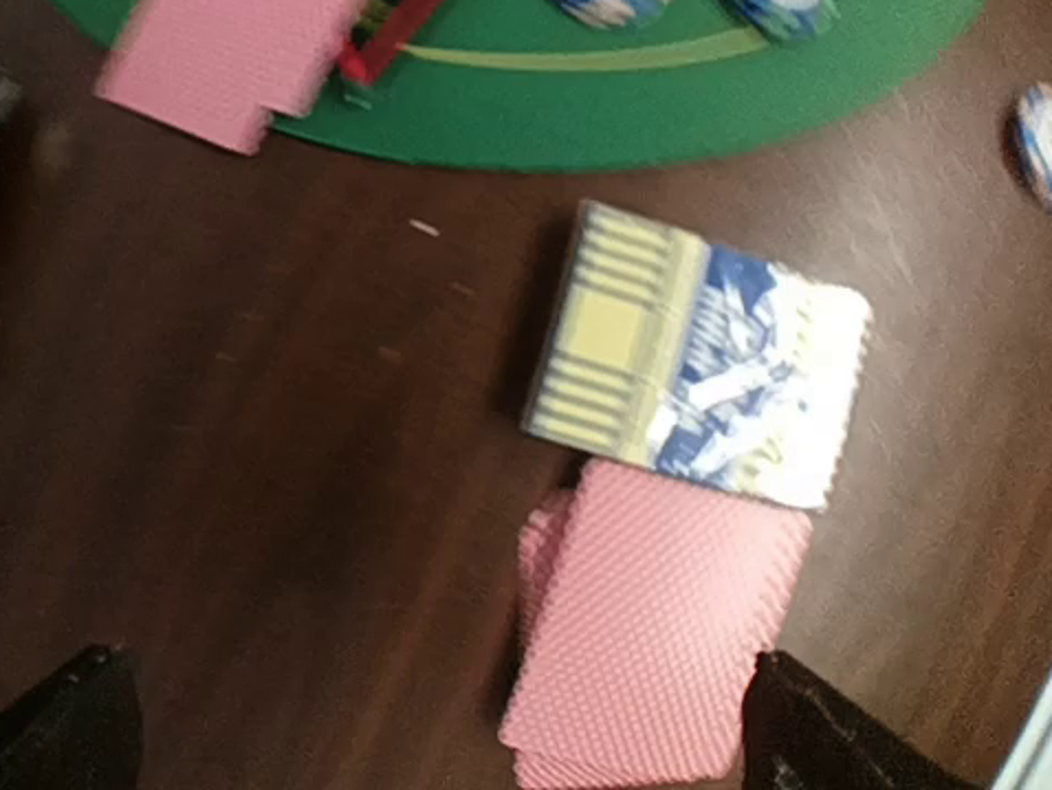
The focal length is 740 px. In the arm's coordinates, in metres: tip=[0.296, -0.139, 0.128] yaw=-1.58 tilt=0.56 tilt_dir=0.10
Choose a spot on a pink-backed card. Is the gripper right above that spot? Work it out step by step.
Pink-backed card: at (656, 577)
Where the gripper would land: (464, 553)
Offset right in the image ≈ 0.055 m
Offset up in the image ≈ -0.006 m
Image right, in the arm's axes = (cos(yaw), sin(yaw)) = (cos(-1.58), sin(-1.58)) = (-0.009, -1.000)
Image up, in the arm's axes = (-sin(yaw), cos(yaw)) = (1.000, -0.009)
Move = offset right × image right + offset up × image up = 0.055 × (-0.009, -1.000) + (-0.006) × (1.000, -0.009) = (-0.006, -0.055) m
New position = tip + move = (0.296, -0.139) + (-0.006, -0.055) = (0.290, -0.194) m
Distance to move = √((-0.006)² + (-0.055)²) = 0.055 m
Lined up (within 0.02 m)? 0.055 ≥ 0.02, so no
